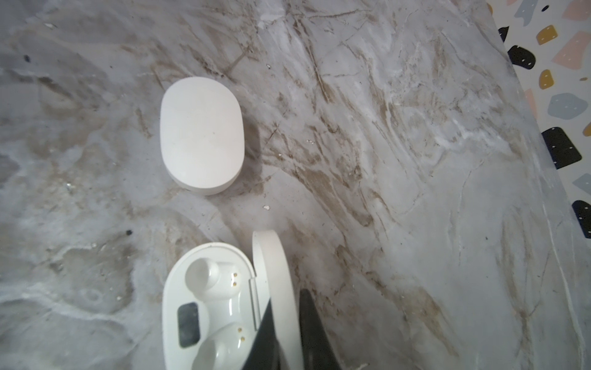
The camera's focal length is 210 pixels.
Tell me the distance from the viewpoint to point (464,218). (Unit: millimetres) -> 202 millimeters
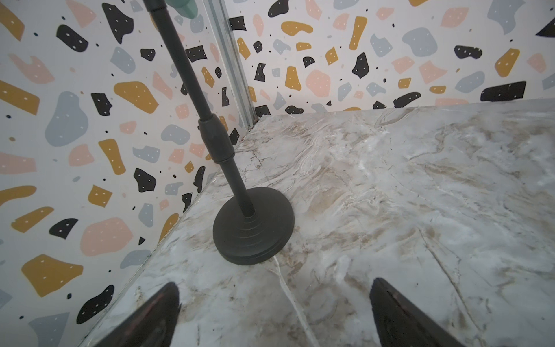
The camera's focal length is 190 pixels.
Tell me the distance from the viewpoint to point (94,160). (Unit: millimetres) -> 269 millimeters
